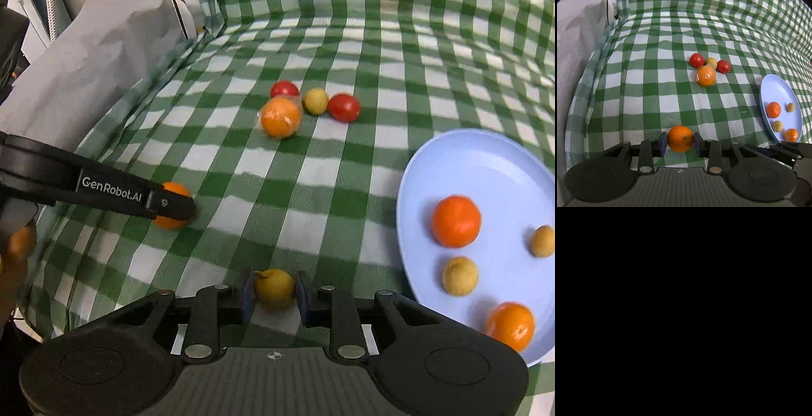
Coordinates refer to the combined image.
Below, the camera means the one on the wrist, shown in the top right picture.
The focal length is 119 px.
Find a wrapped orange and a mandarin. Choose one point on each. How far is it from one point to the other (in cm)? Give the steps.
Wrapped orange: at (706, 76), depth ≈ 20.5 cm
Mandarin: at (680, 138), depth ≈ 13.7 cm
Difference in the image plane ≈ 10.3 cm
Depth difference = 20.5 - 13.7 = 6.8 cm
Total distance = √(difference in the image plane² + depth difference²) = √(10.3² + 6.8²) = 12.3 cm
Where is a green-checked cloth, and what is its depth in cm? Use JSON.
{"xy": [646, 89], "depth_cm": 20.6}
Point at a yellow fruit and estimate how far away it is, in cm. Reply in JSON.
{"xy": [711, 62], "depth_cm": 24.1}
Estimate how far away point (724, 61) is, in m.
0.247
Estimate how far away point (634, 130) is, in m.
0.174
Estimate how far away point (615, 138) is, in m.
0.161
